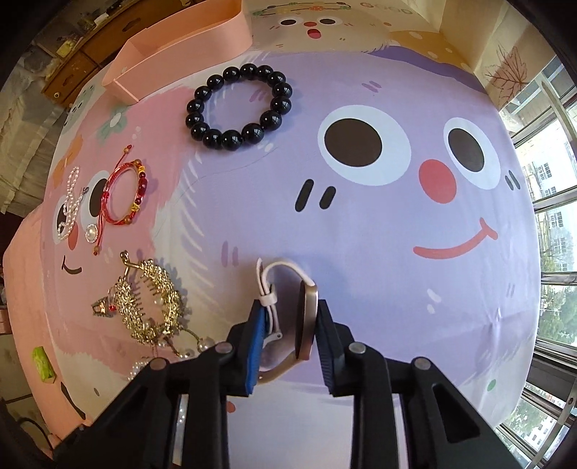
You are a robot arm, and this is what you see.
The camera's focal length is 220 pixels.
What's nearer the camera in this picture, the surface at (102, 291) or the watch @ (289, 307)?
the watch @ (289, 307)
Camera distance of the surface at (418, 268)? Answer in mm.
roughly 122 millimetres
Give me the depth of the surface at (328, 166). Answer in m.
roughly 0.13 metres
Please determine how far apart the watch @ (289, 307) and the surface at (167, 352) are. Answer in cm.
roughly 10 centimetres
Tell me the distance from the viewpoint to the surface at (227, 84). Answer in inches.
roughly 6 inches
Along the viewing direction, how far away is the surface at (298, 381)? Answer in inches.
roughly 5 inches
